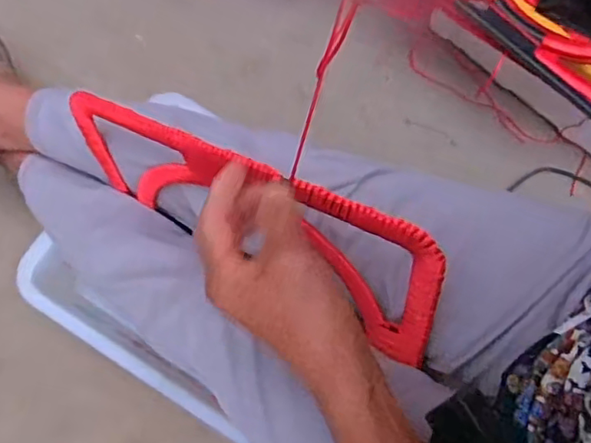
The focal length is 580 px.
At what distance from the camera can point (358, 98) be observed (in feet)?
2.709

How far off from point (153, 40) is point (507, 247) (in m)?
0.615

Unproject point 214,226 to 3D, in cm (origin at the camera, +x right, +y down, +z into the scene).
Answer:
(-4.7, 0.3, 33.4)

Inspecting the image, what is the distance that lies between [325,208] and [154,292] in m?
0.178

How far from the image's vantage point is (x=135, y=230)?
0.515 m

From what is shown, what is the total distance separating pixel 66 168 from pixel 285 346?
381 mm

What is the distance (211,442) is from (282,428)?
242 mm

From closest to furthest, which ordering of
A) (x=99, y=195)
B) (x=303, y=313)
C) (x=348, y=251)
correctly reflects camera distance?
1. (x=303, y=313)
2. (x=348, y=251)
3. (x=99, y=195)

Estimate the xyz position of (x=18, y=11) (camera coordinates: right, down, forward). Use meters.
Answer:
(-0.400, -0.304, 0.830)

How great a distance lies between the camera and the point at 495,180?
82.2cm

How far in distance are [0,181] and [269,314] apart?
1.981 ft

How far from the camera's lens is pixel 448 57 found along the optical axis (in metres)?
0.846

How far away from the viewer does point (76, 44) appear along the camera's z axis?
0.836 m

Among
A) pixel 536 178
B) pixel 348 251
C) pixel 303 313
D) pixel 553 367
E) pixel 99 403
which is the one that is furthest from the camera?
pixel 536 178

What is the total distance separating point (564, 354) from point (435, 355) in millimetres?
112

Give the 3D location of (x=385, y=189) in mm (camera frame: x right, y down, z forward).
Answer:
(70, -25, 445)

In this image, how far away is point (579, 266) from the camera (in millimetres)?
402

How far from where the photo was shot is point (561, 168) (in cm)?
82.1

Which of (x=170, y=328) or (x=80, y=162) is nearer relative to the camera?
(x=170, y=328)

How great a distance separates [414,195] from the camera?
44.2cm

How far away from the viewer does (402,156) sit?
0.817 meters

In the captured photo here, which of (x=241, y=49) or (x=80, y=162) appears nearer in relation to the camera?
(x=80, y=162)

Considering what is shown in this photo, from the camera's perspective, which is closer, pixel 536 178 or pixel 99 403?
pixel 99 403
